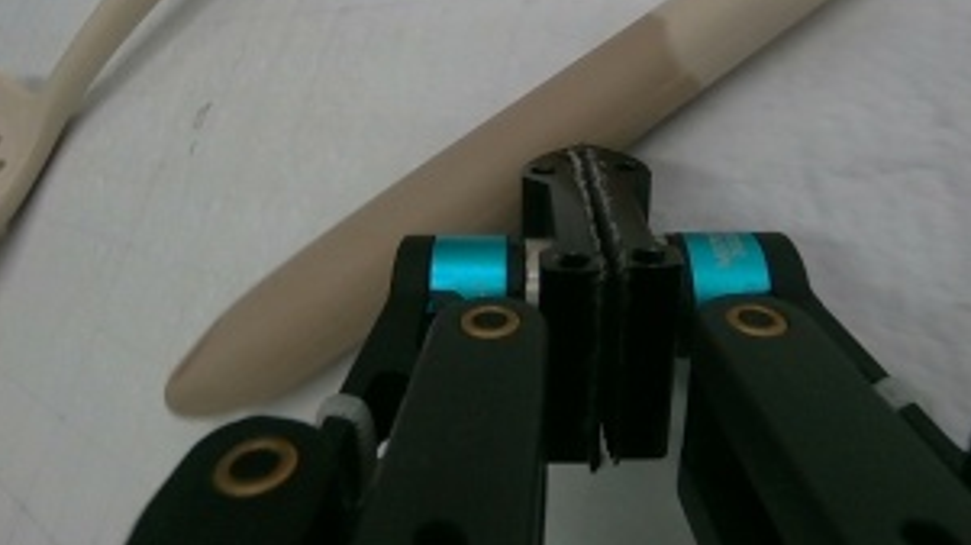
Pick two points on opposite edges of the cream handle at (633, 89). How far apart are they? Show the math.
Actual size ~ 1.3 cm
Edge pixels: (603, 47), (655, 120)
Size in pixels = sqrt((655 - 603)**2 + (120 - 47)**2) = 90 px
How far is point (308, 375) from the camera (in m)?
0.13
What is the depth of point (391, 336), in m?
0.08
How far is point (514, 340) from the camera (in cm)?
6.6
